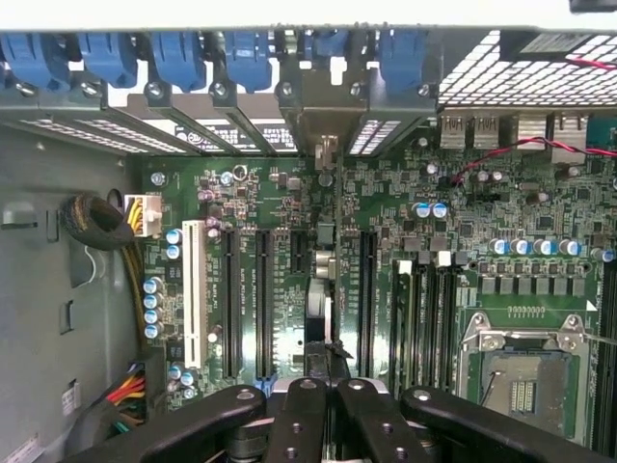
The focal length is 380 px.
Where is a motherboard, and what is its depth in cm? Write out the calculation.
Position in the image: (461, 289)
Opposite edges: (146, 262), (602, 301)
Span in pixels = √((602 − 146)² + (301 − 262)²) = 458 px
Actual span ≈ 27.4 cm
Depth = focal length × actual span ÷ span in pixels = 380 × 27.4 ÷ 458 = 22.7 cm
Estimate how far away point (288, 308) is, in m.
0.23
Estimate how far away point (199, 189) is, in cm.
22.7
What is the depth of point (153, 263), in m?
0.23
